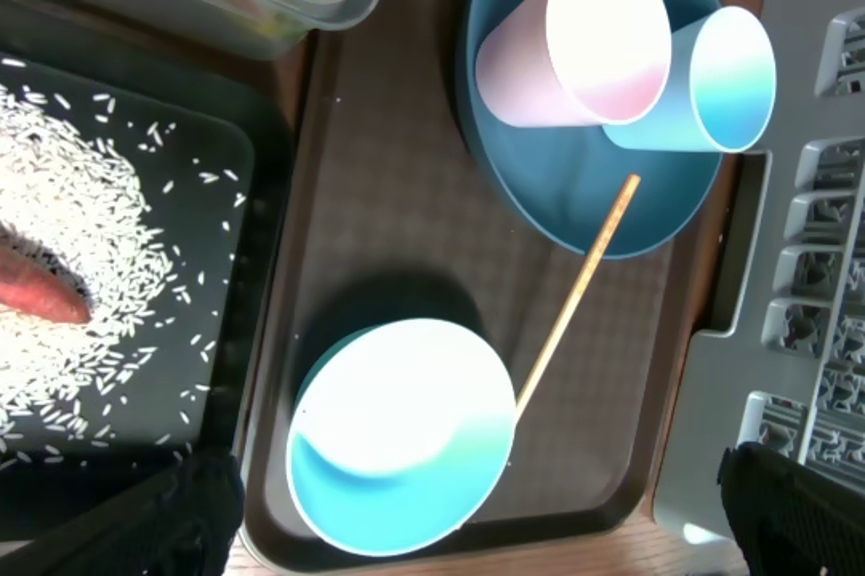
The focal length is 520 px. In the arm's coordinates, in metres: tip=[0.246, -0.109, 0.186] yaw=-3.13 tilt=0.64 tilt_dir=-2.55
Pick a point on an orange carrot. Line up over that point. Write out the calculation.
Orange carrot: at (28, 280)
Spot straight below the gripper: (274, 317)
Gap right in the image ~ -0.090 m
Gap up in the image ~ 0.023 m
Image right, in the arm's axes = (cos(yaw), sin(yaw)) = (cos(-3.13), sin(-3.13)) = (-1.000, -0.012)
Image up, in the arm's axes = (-sin(yaw), cos(yaw)) = (0.012, -1.000)
Move = gap right * image right + gap up * image up = -0.090 * (-1.000, -0.012) + 0.023 * (0.012, -1.000) = (0.090, -0.022) m
New position = tip + move = (0.246, -0.109) + (0.090, -0.022) = (0.336, -0.131) m
Distance to move = sqrt(0.090**2 + (-0.022)**2) = 0.093 m
Lined up before moving (within 0.02 m)? 0.093 >= 0.02, so no
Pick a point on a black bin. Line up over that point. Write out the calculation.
Black bin: at (258, 160)
Spot straight below the gripper: (274, 317)
Gap right in the image ~ -0.004 m
Gap up in the image ~ 0.075 m
Image right, in the arm's axes = (cos(yaw), sin(yaw)) = (cos(-3.13), sin(-3.13)) = (-1.000, -0.012)
Image up, in the arm's axes = (-sin(yaw), cos(yaw)) = (0.012, -1.000)
Move = gap right * image right + gap up * image up = -0.004 * (-1.000, -0.012) + 0.075 * (0.012, -1.000) = (0.005, -0.075) m
New position = tip + move = (0.246, -0.109) + (0.005, -0.075) = (0.251, -0.184) m
Distance to move = sqrt(0.005**2 + (-0.075)**2) = 0.075 m
Lined up before moving (within 0.02 m)? 0.075 >= 0.02, so no
